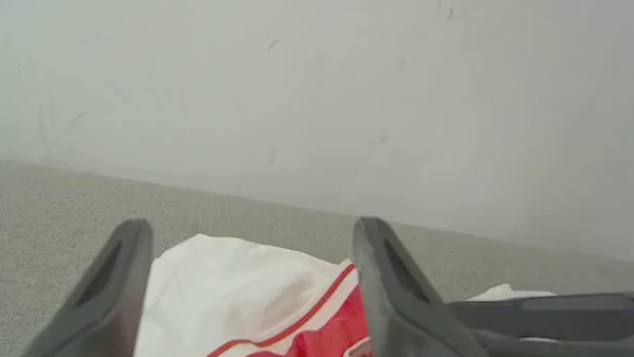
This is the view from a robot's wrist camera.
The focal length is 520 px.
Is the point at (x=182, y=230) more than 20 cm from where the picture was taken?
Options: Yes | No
Yes
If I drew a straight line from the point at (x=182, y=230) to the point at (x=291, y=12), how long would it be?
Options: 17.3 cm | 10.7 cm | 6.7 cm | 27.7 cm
27.7 cm
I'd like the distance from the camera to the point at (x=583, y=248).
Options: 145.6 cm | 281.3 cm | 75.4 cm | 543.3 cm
75.4 cm
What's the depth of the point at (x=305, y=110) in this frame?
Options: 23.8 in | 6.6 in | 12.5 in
23.8 in
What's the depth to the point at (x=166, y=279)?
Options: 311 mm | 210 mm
311 mm
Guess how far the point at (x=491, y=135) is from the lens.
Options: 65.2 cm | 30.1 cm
65.2 cm
